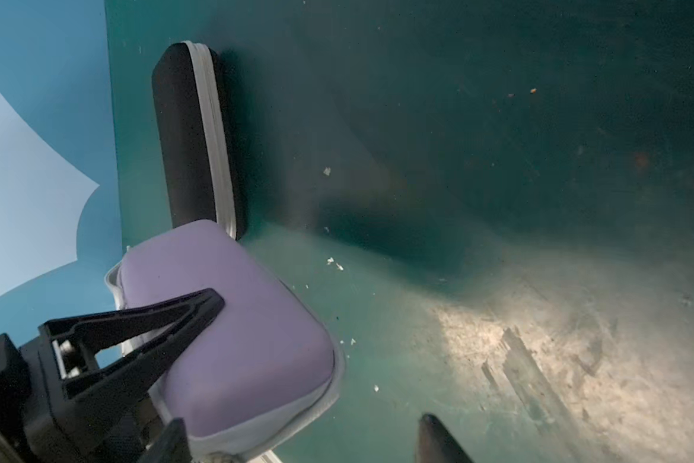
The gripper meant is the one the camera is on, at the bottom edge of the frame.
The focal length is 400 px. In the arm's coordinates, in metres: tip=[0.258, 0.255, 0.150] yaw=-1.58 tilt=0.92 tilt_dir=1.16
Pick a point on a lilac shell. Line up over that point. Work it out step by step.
Lilac shell: pixel (252, 354)
Where the gripper would land: (530, 311)
Gap right in the picture ≈ -0.069 m
Gap up in the picture ≈ -0.013 m
Picture right, in the arm's axes = (cos(yaw), sin(yaw)) = (cos(-1.58), sin(-1.58)) = (-0.009, -1.000)
Picture up, in the arm's axes = (-sin(yaw), cos(yaw)) = (1.000, -0.009)
Move = gap right × picture right + gap up × picture up = -0.069 × (-0.009, -1.000) + (-0.013) × (1.000, -0.009) = (-0.012, 0.069) m
New position = tip + move = (0.258, 0.255) + (-0.012, 0.069) = (0.246, 0.324) m
Length of the move = √((-0.012)² + 0.069²) = 0.070 m
Lined up already (within 0.02 m)? 0.070 ≥ 0.02, so no
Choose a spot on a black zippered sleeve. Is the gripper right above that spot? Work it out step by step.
Black zippered sleeve: pixel (191, 144)
Where the gripper would land: (530, 311)
Gap right in the picture ≈ -0.260 m
Gap up in the picture ≈ 0.076 m
Picture right, in the arm's axes = (cos(yaw), sin(yaw)) = (cos(-1.58), sin(-1.58)) = (-0.009, -1.000)
Picture up, in the arm's axes = (-sin(yaw), cos(yaw)) = (1.000, -0.009)
Move = gap right × picture right + gap up × picture up = -0.260 × (-0.009, -1.000) + 0.076 × (1.000, -0.009) = (0.078, 0.259) m
New position = tip + move = (0.258, 0.255) + (0.078, 0.259) = (0.336, 0.514) m
Length of the move = √(0.078² + 0.259²) = 0.270 m
Lined up (within 0.02 m)? 0.270 ≥ 0.02, so no
